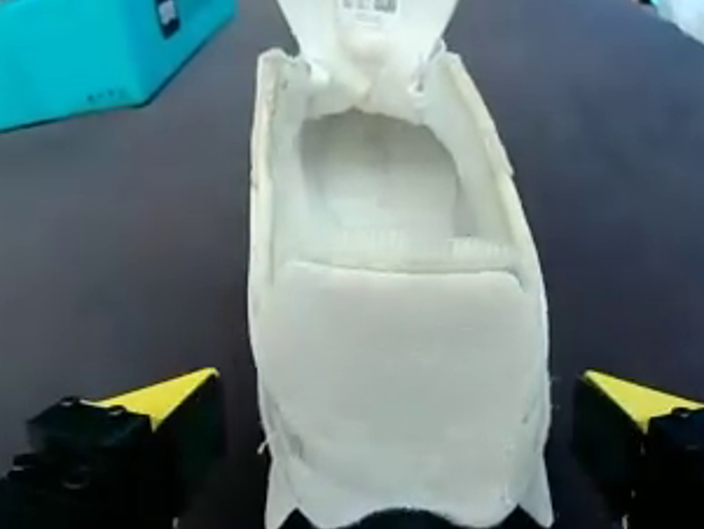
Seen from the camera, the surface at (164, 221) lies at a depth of 29 cm.
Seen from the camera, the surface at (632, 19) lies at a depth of 53 cm.
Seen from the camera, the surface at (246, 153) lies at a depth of 34 cm.
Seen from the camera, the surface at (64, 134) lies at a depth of 42 cm.
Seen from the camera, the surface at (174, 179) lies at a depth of 33 cm.
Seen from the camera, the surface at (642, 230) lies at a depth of 24 cm.
